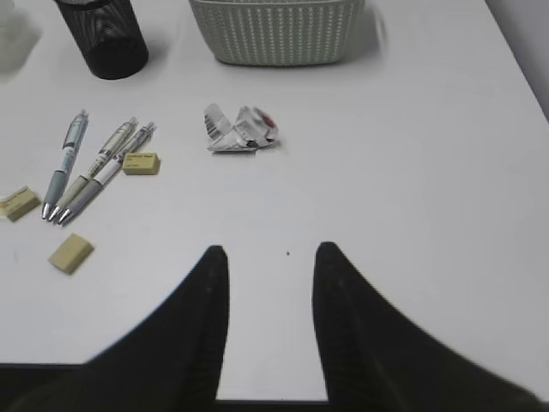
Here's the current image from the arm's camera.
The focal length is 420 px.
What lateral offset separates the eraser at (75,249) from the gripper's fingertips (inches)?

My estimate is 6.6in left.

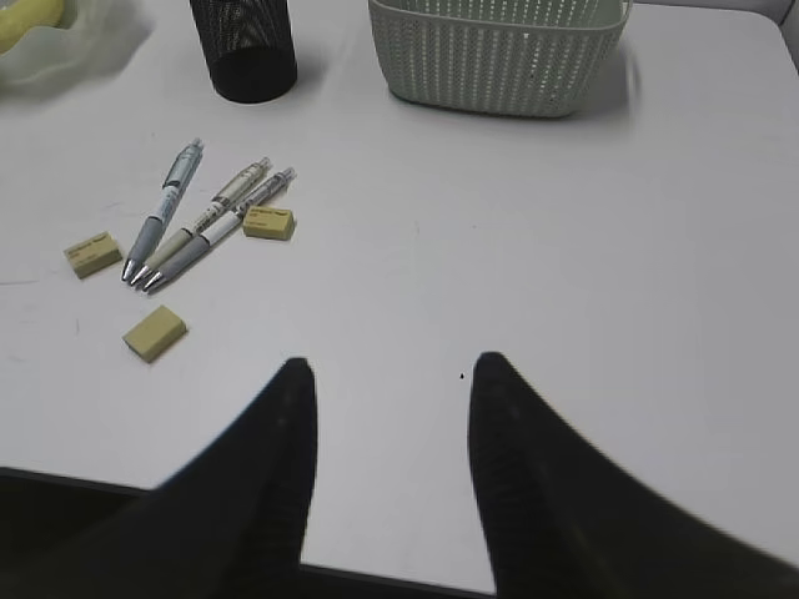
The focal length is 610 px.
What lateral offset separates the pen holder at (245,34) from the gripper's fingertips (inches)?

My estimate is 4.3in left.

